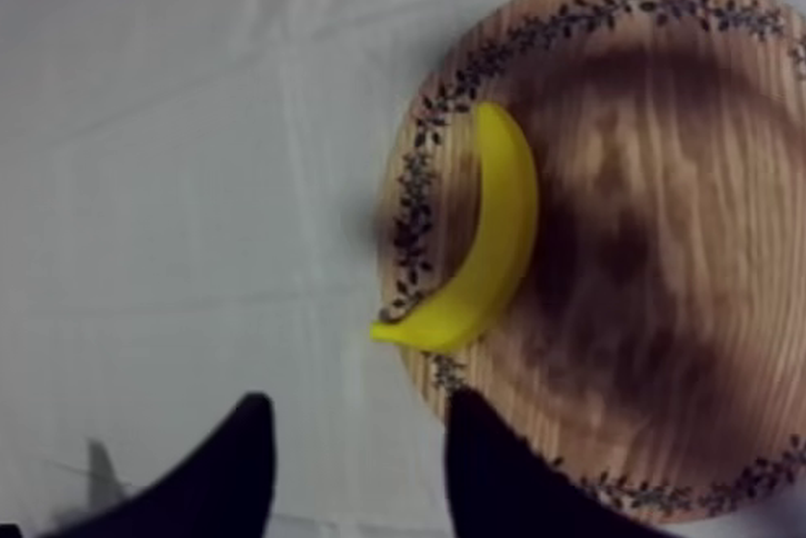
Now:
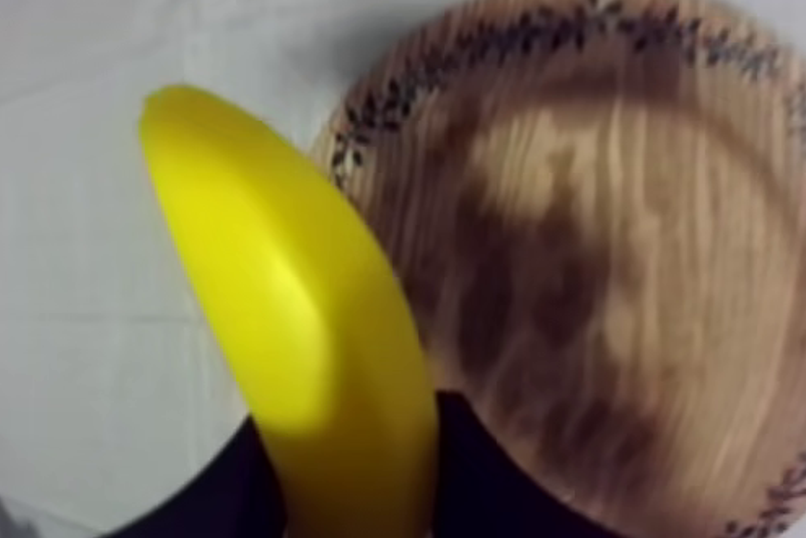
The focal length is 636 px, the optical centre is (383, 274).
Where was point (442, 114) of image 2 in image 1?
[503, 95]
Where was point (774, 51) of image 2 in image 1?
[775, 12]
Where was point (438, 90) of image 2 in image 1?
[498, 75]
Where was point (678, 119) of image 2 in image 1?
[701, 79]
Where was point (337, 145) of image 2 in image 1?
[418, 129]
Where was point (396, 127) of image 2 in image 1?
[466, 110]
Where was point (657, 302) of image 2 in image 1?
[702, 238]
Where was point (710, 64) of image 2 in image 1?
[722, 29]
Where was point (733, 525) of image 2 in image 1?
[796, 439]
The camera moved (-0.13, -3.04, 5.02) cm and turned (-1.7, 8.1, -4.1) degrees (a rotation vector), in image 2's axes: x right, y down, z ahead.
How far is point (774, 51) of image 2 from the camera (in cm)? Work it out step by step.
Match in image 1: (775, 12)
Lens distortion: too large to triangulate
Depth ≈ 22.7 cm
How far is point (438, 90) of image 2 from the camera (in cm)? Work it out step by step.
Match in image 1: (498, 75)
Lens distortion: too large to triangulate
Depth ≈ 28.3 cm
